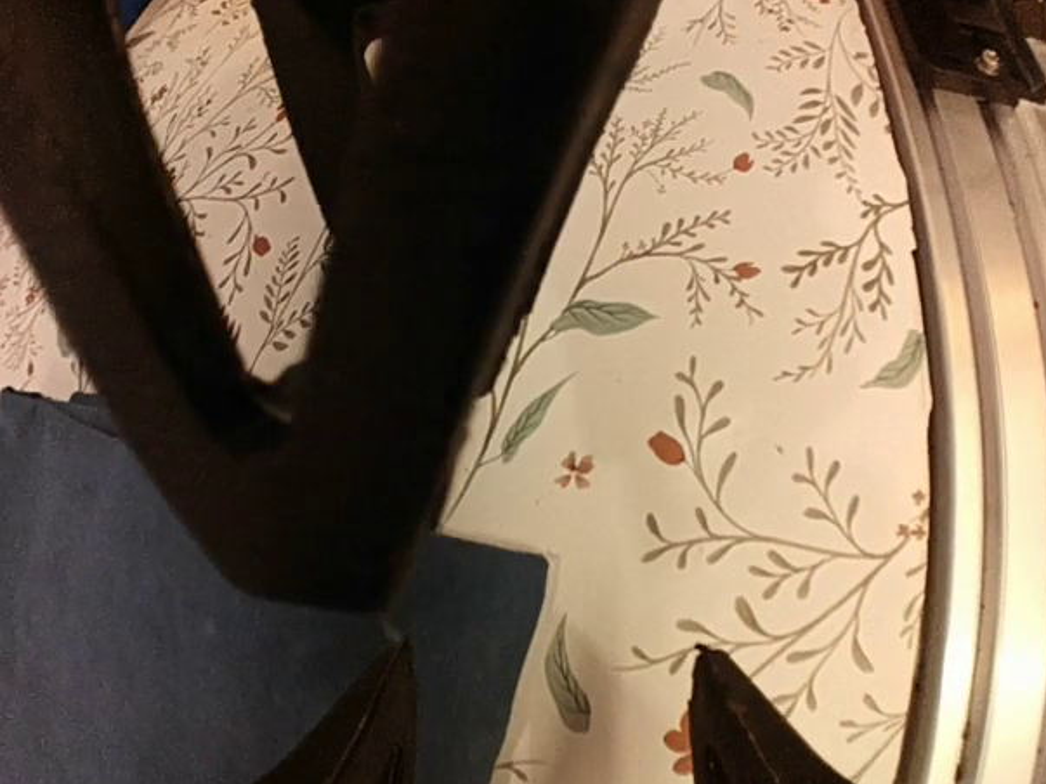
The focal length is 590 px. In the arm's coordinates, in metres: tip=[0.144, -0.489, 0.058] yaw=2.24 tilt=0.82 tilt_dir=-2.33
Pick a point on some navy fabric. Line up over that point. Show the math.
Navy fabric: pixel (160, 684)
Going straight down, the gripper lands at: (583, 649)
Offset right in the image ≈ -0.118 m
Offset up in the image ≈ -0.022 m
Image right, in the arm's axes = (cos(yaw), sin(yaw)) = (cos(2.24), sin(2.24)) = (-0.620, 0.784)
Image up, in the arm's axes = (-sin(yaw), cos(yaw)) = (-0.784, -0.620)
Move = offset right * image right + offset up * image up = -0.118 * (-0.620, 0.784) + (-0.022) * (-0.784, -0.620) = (0.090, -0.079) m
Target = tip + move = (0.144, -0.489) + (0.090, -0.079) = (0.234, -0.568) m
Distance to move = sqrt(0.090^2 + (-0.079)^2) = 0.120 m
Already lined up (within 0.02 m)? 0.120 >= 0.02, so no
